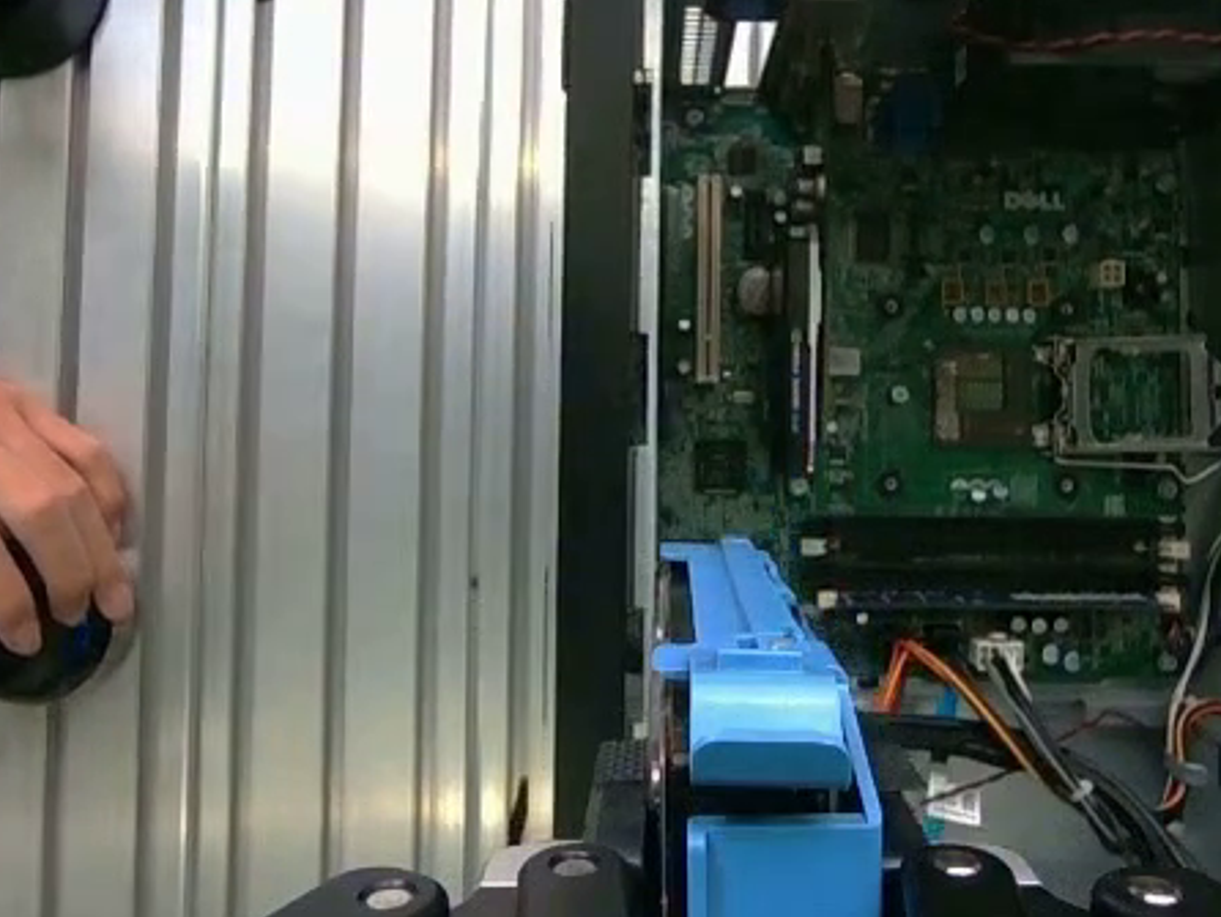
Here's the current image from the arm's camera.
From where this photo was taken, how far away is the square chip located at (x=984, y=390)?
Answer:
45.6 cm.
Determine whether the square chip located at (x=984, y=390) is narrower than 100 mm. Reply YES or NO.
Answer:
YES.
